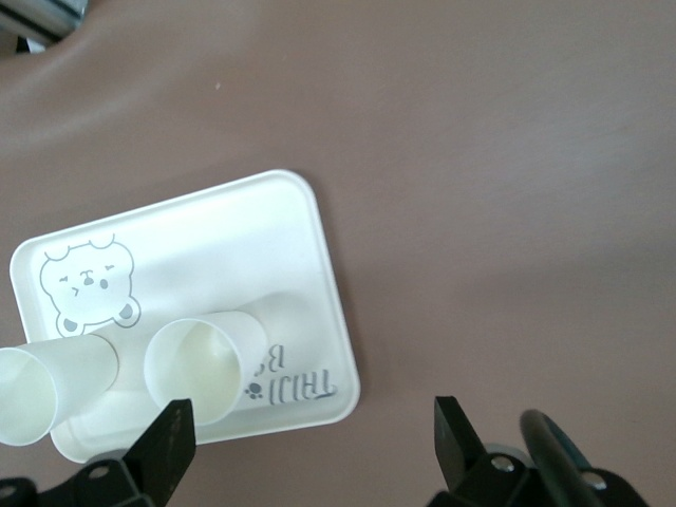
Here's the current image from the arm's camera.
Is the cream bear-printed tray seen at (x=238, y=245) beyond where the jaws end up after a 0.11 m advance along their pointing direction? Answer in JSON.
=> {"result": true}
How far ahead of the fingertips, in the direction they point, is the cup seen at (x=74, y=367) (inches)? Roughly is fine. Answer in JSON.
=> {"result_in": 6}
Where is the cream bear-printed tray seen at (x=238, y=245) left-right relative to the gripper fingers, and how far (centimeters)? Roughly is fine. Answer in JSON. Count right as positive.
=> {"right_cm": -8}
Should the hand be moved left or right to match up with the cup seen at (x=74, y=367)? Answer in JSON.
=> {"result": "left"}
